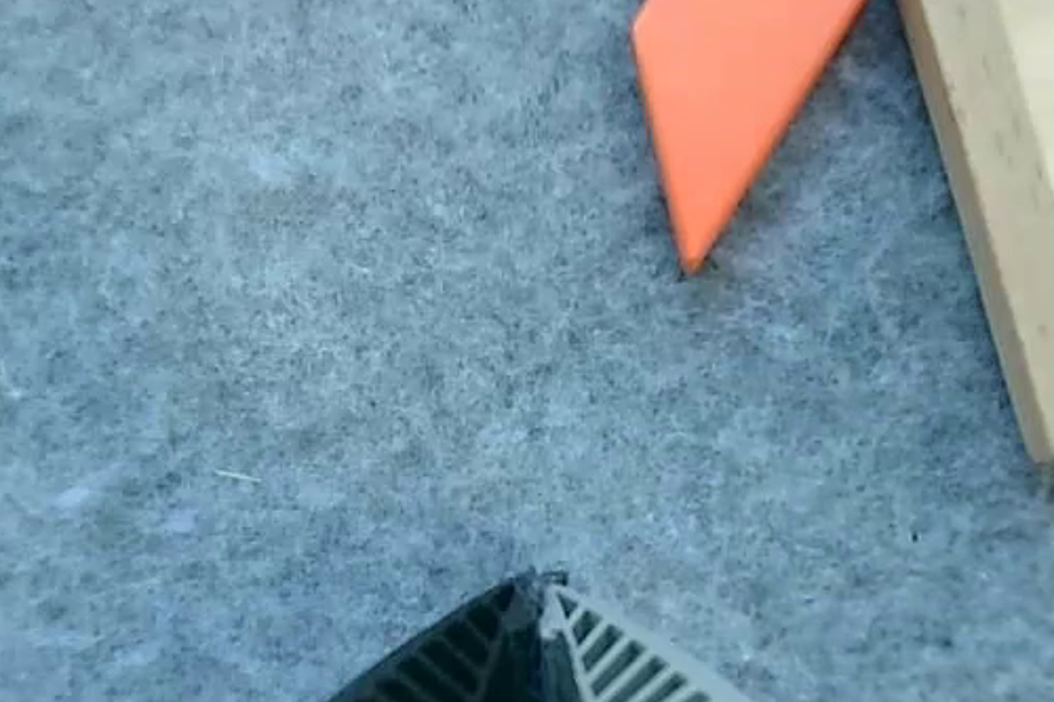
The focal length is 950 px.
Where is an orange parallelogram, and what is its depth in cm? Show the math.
Pixel: (738, 32)
Opposite edges: (636, 20), (791, 118)
Span in pixels = √((791 − 636)² + (118 − 20)²) = 183 px
Physical span ≈ 2.5 cm
Depth = focal length × physical span ÷ span in pixels = 950 × 2.5 ÷ 183 = 13.0 cm
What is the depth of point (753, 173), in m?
0.126
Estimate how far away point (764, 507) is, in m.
0.130
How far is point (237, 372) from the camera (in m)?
0.141
